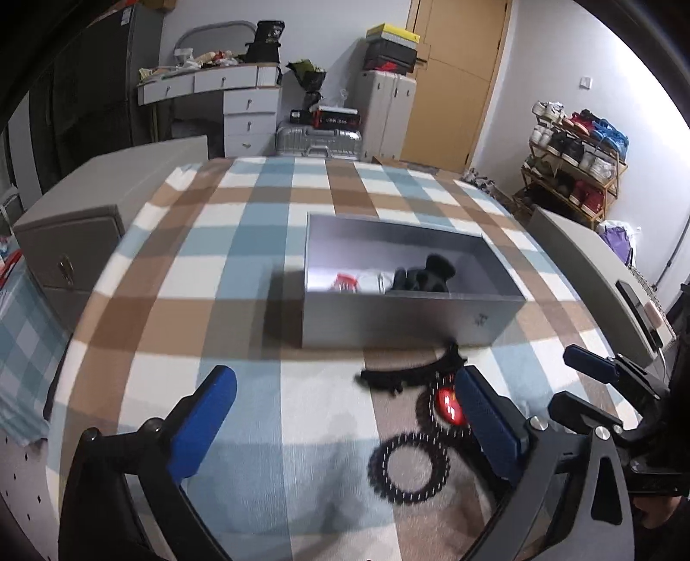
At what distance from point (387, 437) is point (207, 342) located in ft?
0.501

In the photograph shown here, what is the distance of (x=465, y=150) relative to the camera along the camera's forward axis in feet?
6.735

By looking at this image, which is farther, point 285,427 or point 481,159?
point 481,159

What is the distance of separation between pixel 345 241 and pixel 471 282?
5.58 inches

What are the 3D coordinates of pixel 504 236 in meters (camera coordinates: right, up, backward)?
(0.288, 0.107, -0.413)

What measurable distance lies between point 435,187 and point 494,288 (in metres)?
0.361

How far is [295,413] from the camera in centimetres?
16.4

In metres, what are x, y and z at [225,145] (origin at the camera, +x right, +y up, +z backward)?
(-0.768, 0.956, -1.381)

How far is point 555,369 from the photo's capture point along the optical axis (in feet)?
0.708

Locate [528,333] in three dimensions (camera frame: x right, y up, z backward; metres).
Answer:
(0.207, -0.044, -0.249)

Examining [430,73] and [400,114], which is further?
[430,73]

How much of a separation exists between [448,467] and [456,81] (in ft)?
8.295

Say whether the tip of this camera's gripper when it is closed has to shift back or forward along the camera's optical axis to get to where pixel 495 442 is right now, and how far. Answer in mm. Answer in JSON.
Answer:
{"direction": "back", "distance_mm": 63}

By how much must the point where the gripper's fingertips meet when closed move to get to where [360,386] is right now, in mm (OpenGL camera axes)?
(11, -32, -55)

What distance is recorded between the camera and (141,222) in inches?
11.04

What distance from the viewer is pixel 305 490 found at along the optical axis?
0.127 m

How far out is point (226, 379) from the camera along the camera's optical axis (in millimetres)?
98

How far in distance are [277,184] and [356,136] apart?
1119 millimetres

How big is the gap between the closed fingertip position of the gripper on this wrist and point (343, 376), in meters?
0.064

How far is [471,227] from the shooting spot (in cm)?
40.6

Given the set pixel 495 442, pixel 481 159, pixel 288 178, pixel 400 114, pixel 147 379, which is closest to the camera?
pixel 495 442

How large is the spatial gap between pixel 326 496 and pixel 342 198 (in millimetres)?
381

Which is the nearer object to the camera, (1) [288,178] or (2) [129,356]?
(2) [129,356]

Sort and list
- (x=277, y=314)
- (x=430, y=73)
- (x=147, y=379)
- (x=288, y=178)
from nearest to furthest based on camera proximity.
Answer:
(x=147, y=379), (x=277, y=314), (x=288, y=178), (x=430, y=73)

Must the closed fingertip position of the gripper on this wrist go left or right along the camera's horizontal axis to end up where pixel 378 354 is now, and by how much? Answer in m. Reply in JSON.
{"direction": "right", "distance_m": 0.026}

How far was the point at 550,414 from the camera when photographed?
105mm

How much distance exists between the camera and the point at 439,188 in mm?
516
